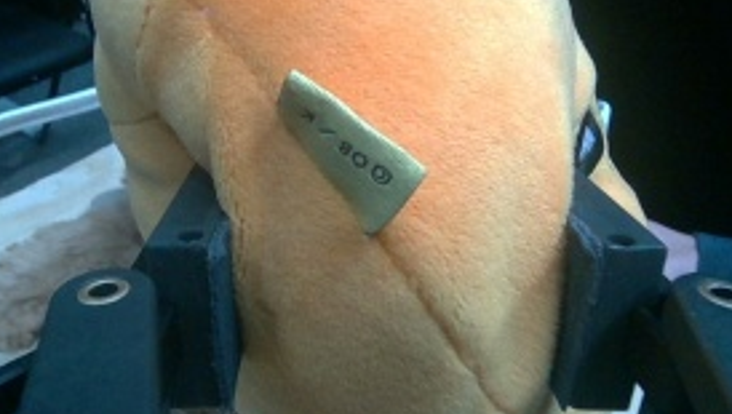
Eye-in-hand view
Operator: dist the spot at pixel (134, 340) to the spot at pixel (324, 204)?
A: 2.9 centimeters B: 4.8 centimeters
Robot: A
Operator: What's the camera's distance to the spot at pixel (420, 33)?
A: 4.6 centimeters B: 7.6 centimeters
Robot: B
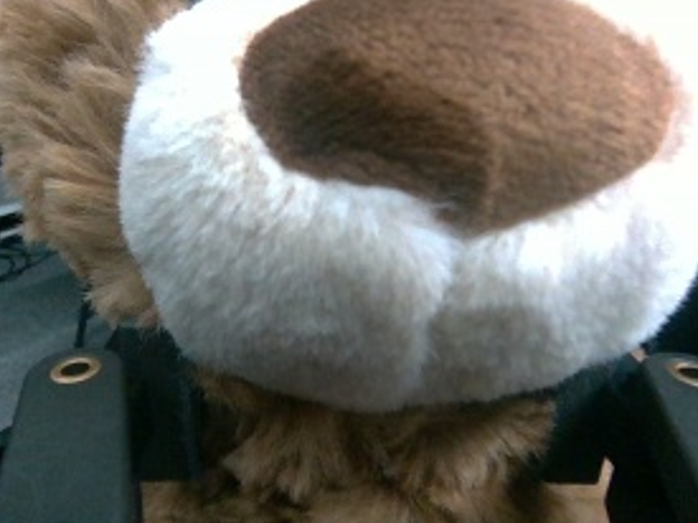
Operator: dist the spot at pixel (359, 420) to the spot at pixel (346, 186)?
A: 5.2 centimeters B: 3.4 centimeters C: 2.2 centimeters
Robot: B
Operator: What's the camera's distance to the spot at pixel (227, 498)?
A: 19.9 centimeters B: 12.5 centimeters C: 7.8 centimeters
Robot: C
